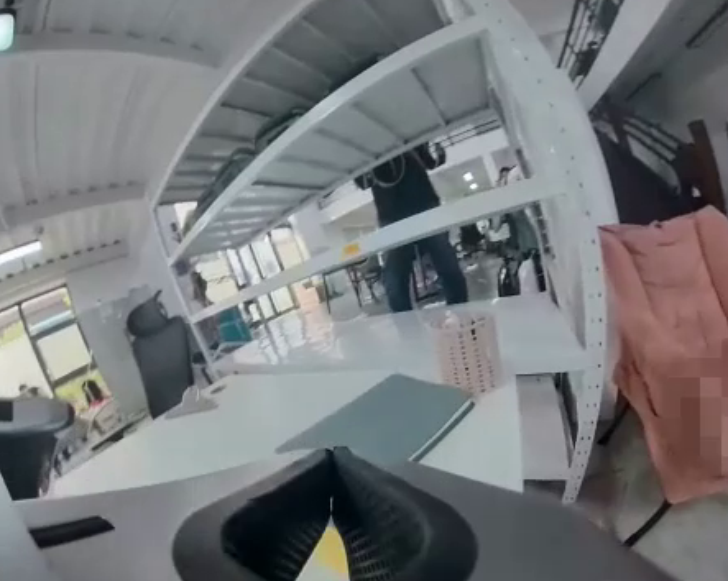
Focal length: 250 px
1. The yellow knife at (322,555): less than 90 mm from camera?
No
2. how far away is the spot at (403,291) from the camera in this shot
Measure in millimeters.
Approximately 1547 mm.
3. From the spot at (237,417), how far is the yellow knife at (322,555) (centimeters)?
approx 37.1 cm
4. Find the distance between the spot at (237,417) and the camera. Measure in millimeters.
Depth: 424 mm.
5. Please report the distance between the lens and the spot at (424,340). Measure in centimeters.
Close to 96.2 cm.
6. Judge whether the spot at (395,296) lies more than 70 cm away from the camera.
Yes
